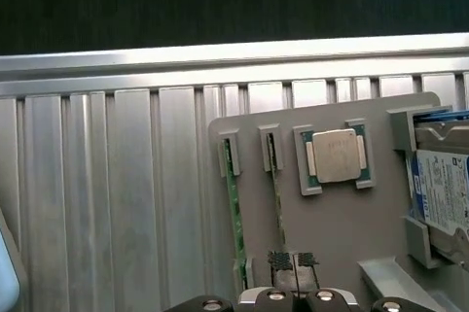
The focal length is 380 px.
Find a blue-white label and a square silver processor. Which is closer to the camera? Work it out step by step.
Blue-white label: pixel (448, 197), depth ≈ 26.4 cm
Square silver processor: pixel (336, 147), depth ≈ 32.5 cm
Depths: 26.4 < 32.5
Answer: blue-white label
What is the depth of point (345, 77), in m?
0.35
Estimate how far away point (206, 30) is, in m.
1.20
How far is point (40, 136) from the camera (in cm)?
34.1
